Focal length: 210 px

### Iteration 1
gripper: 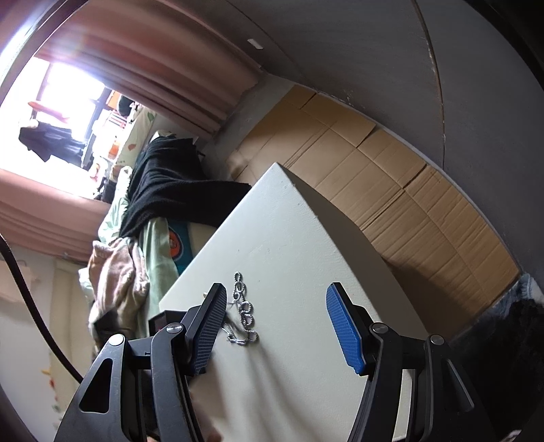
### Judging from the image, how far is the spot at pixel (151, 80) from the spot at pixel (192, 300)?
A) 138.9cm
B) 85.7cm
A) 138.9cm

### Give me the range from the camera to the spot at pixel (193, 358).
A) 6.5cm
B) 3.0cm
A) 6.5cm


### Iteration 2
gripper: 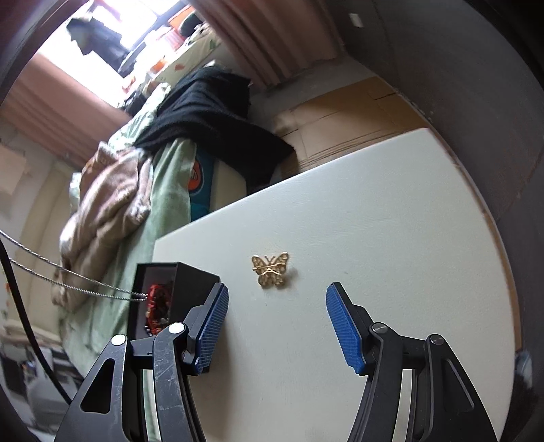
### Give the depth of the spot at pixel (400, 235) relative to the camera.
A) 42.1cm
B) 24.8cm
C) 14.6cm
C) 14.6cm

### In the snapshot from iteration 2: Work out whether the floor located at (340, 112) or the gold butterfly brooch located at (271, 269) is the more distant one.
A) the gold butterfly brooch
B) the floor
B) the floor

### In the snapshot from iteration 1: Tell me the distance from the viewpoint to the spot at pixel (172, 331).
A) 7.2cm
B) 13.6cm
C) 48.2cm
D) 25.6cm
A) 7.2cm

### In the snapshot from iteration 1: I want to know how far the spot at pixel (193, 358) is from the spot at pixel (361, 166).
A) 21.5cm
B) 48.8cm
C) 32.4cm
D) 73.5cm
D) 73.5cm

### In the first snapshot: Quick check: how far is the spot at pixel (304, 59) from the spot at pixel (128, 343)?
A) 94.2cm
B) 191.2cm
A) 94.2cm

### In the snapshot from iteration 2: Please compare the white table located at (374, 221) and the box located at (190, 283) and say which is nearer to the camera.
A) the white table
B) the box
A) the white table

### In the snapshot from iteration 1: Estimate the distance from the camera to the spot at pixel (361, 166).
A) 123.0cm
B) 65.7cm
B) 65.7cm

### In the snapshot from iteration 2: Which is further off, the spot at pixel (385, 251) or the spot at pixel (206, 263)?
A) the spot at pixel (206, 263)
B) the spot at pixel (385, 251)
A) the spot at pixel (206, 263)

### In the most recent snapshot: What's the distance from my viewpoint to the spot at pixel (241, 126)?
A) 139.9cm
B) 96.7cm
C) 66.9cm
C) 66.9cm

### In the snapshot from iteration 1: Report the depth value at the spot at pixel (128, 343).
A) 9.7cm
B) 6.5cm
B) 6.5cm

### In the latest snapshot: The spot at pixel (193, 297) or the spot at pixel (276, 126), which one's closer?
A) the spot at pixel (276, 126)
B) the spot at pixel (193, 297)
B) the spot at pixel (193, 297)

